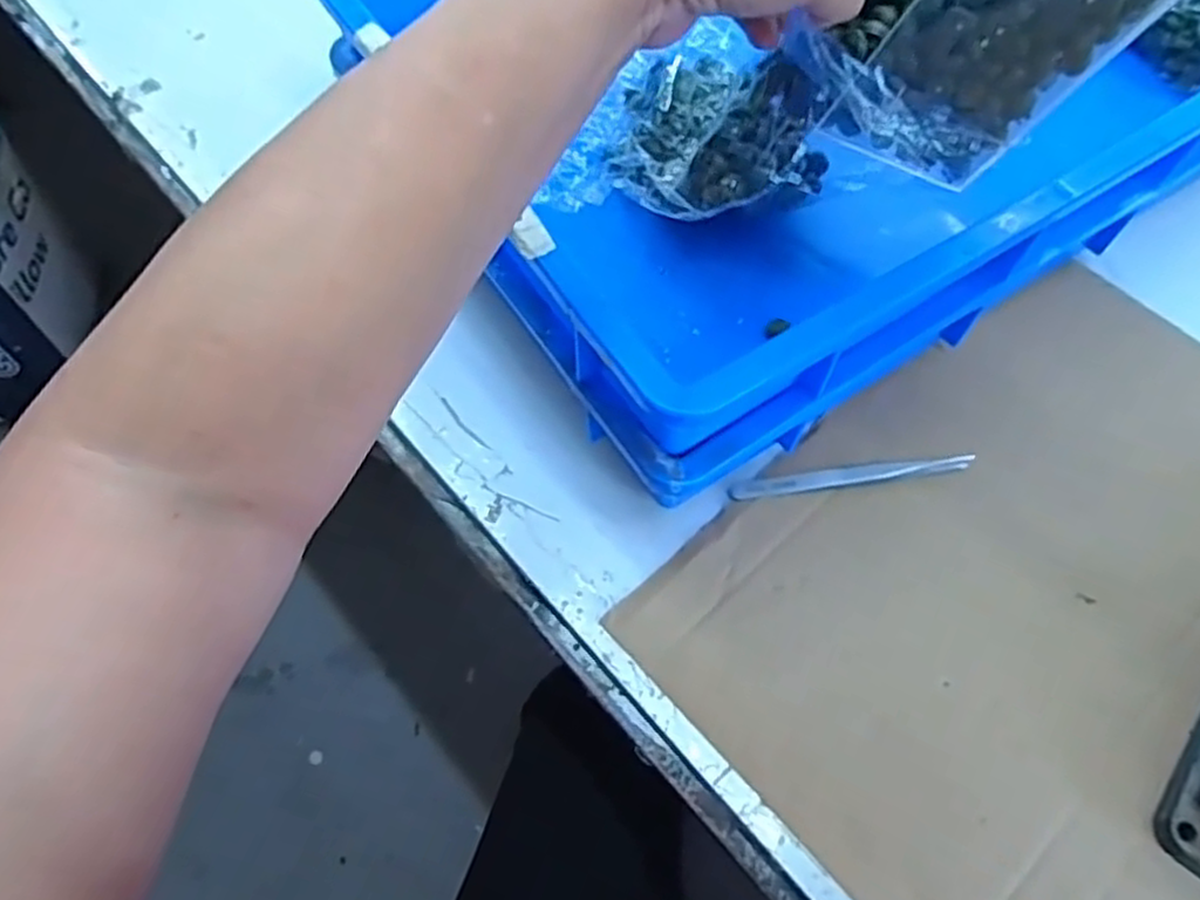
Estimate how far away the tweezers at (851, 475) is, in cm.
44.2
